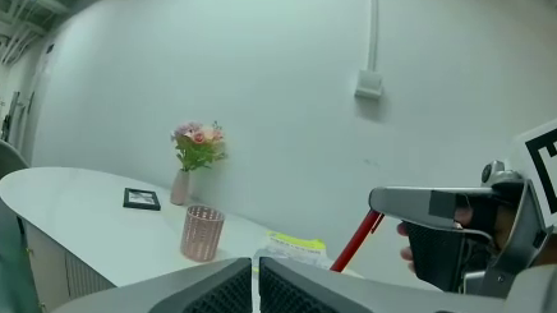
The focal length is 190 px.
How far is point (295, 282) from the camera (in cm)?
7.6
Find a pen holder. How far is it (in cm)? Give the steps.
Position in the image: (201, 234)
Endpoints: (183, 229), (220, 238)
Apparent size = √((220 - 183)² + (238 - 229)²) = 38 px
Physical size ≈ 8.1 cm
Depth = focal length · physical size / apparent size = 190 · 8.1 / 38 = 40.5 cm
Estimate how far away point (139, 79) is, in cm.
96.9
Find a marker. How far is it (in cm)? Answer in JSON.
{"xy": [355, 242], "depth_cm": 17.1}
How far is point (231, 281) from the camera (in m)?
0.085
